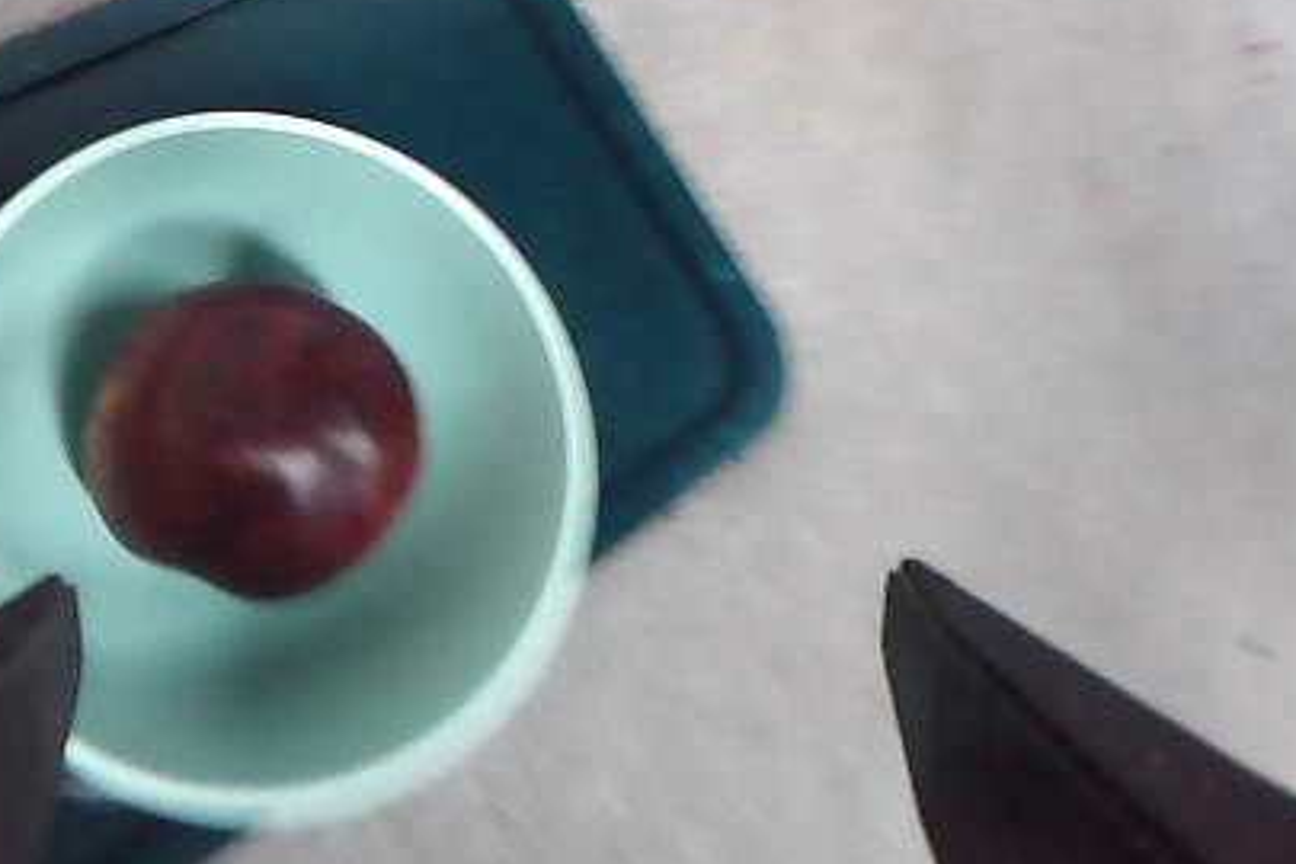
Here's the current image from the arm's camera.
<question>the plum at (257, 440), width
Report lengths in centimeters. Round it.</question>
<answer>Around 6 centimeters.</answer>
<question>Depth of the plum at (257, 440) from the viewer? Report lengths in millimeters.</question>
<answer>Around 259 millimeters.</answer>
